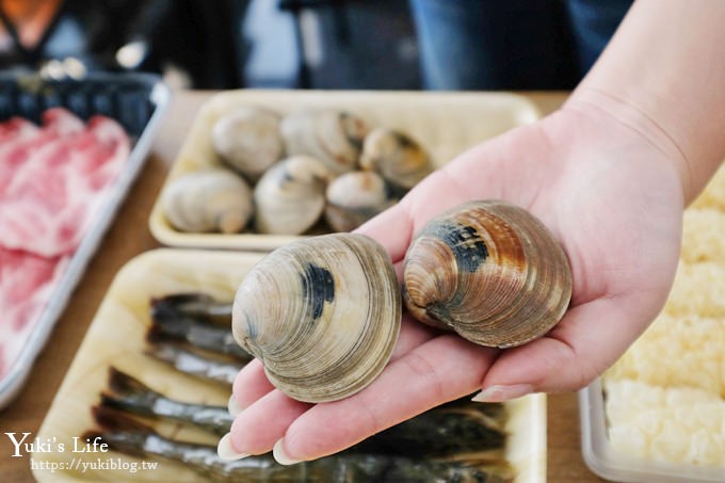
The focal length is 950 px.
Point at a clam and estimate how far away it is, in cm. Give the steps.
Pixel: (321, 315)
Edges: (266, 372), (383, 248)
Size in the image = sqrt((383 - 266)^2 + (372 - 248)^2) = 170 px
Real size ≈ 6.2 cm
Depth = focal length * real size / size in the image = 950 * 6.2 / 170 = 34.6 cm
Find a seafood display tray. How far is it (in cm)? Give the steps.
Pixel: (376, 109)
Edges: (165, 182), (527, 99)
Size in the image = sqrt((527 - 165)^2 + (182 - 99)^2) = 371 px
Real size ≈ 22.2 cm
Depth = focal length * real size / size in the image = 950 * 22.2 / 371 = 56.8 cm
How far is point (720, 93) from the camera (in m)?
0.40
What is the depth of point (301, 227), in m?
0.51
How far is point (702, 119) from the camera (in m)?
0.40
